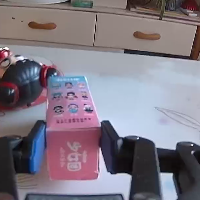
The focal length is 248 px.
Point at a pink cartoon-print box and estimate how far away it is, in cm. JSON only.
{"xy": [71, 102], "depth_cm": 14.3}
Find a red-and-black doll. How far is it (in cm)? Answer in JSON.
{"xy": [13, 85], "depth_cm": 20.5}
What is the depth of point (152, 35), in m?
1.174
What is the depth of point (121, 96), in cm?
27.4
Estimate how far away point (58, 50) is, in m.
0.375
